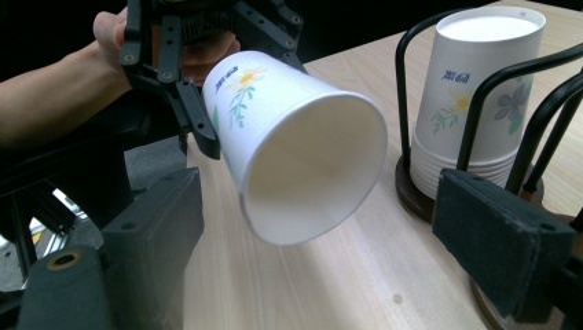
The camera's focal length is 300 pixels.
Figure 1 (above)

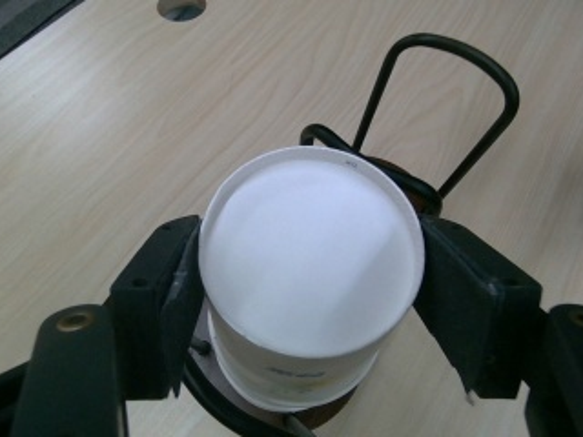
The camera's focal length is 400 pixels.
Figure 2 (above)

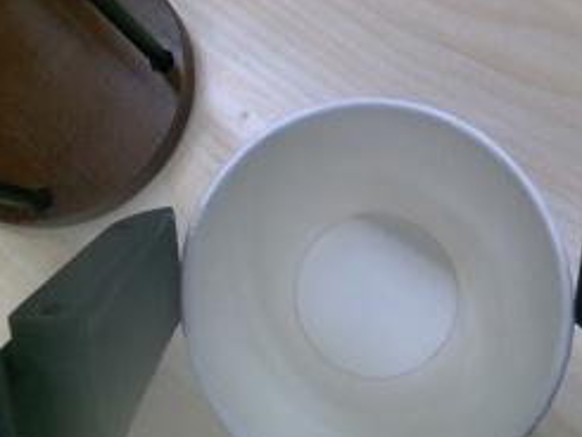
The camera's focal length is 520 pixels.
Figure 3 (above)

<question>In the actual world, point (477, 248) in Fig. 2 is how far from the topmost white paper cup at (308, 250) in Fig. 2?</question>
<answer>The distance is about 36 mm.</answer>
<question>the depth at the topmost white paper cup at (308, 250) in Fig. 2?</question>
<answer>It's about 89 mm away.</answer>
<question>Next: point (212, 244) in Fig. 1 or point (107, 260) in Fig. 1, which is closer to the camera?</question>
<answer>Point (107, 260) in Fig. 1, it seems.</answer>
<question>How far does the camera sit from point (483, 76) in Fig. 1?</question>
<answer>I'd estimate 165 mm.</answer>
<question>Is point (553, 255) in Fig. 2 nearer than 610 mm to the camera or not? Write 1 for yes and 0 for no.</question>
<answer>1</answer>
